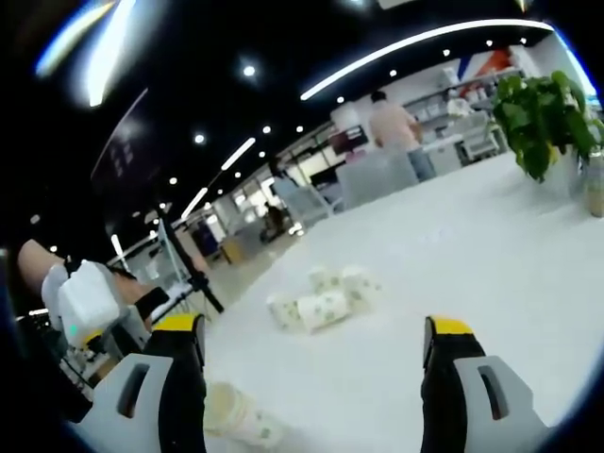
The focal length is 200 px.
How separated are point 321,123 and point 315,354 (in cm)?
585.7

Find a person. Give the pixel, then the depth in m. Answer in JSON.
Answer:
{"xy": [396, 123], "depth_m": 1.974}

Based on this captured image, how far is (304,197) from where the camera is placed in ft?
7.287

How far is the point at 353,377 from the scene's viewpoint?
20.9cm

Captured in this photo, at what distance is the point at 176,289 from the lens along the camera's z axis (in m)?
0.580

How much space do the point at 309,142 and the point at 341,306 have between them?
226.34 inches

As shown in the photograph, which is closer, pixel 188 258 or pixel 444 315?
pixel 444 315

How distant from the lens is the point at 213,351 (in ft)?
1.329

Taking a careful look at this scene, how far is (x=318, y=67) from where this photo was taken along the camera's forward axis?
2755 mm

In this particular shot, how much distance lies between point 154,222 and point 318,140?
5.278 meters

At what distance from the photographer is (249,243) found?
5.111 metres

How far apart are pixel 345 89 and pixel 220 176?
4002 mm

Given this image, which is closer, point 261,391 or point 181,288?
point 261,391

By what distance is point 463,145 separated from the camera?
1855mm

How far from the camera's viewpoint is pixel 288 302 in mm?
364

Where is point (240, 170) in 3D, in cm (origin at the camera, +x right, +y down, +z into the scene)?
(-201.8, -166.7, 517.4)

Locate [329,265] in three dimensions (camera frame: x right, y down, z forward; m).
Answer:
(0.052, 0.107, 0.593)

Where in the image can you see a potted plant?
[543,113]

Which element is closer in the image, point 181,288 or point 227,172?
point 181,288
